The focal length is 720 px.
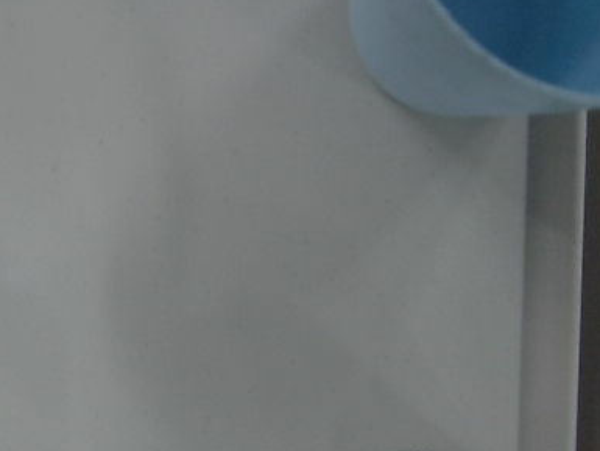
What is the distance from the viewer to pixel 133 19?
19.6 centimetres

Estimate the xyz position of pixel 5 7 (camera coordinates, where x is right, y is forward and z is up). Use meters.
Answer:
(-0.080, 0.193, 0.059)

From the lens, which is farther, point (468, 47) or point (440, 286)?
point (440, 286)

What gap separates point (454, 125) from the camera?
0.205 m

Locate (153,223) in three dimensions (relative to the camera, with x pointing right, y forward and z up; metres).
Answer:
(-0.040, 0.198, 0.000)

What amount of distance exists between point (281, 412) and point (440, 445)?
1.80 inches

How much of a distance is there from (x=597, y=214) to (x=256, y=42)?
4.24 inches

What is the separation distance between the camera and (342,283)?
204mm

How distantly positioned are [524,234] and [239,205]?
0.079 m

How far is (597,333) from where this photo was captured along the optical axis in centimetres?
21.4

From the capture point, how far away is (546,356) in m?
0.207

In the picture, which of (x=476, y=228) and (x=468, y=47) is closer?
(x=468, y=47)

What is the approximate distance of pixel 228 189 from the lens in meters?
0.200

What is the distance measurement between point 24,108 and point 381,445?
0.136 meters

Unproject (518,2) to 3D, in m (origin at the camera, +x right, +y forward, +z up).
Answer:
(0.058, 0.201, 0.059)

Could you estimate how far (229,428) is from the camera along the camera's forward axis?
20.0 centimetres

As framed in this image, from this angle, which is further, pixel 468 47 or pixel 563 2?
pixel 563 2

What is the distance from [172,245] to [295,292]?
0.037 m

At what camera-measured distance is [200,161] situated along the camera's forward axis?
19.9 centimetres

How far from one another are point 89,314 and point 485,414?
11.4 cm

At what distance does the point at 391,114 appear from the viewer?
0.669 feet
